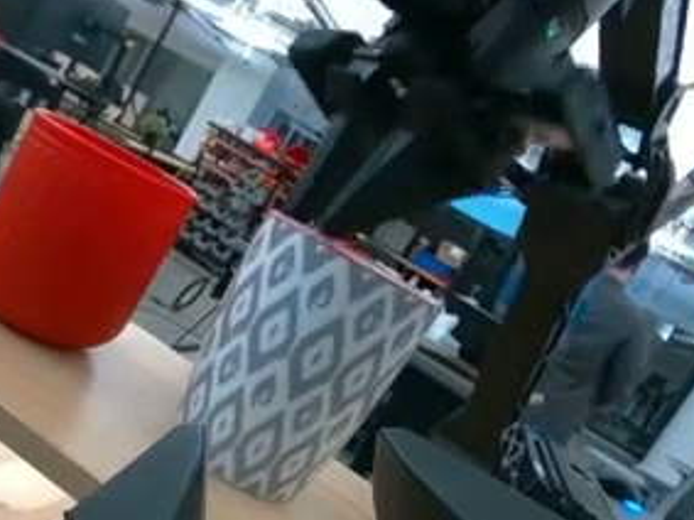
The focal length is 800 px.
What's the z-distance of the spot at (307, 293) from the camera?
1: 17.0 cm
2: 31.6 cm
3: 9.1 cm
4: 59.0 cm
2
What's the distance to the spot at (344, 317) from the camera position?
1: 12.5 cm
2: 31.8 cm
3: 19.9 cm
2
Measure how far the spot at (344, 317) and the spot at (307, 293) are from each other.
1.8 cm
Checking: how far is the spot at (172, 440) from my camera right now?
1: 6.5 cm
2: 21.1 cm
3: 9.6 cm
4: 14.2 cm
3
